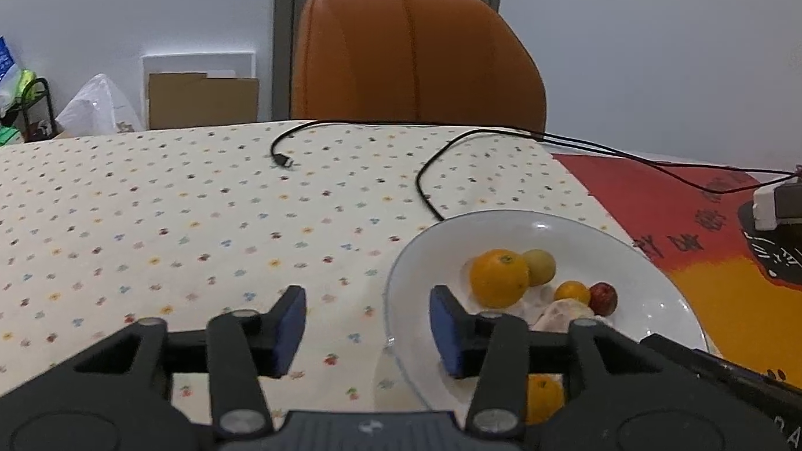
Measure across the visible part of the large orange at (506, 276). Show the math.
Actual span ~ 3.8 cm
Opposite edges: (470, 286), (528, 271)
Apparent span = sqrt((528 - 470)**2 + (286 - 271)**2) = 60 px
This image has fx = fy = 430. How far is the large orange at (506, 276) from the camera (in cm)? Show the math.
Depth = focal length * actual span / apparent span = 430 * 3.8 / 60 = 27.2 cm
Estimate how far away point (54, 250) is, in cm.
27.2
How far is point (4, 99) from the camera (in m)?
1.218
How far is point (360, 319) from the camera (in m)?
0.257
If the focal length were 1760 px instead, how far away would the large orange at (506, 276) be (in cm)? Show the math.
Depth = focal length * actual span / apparent span = 1760 * 3.8 / 60 = 111.5 cm
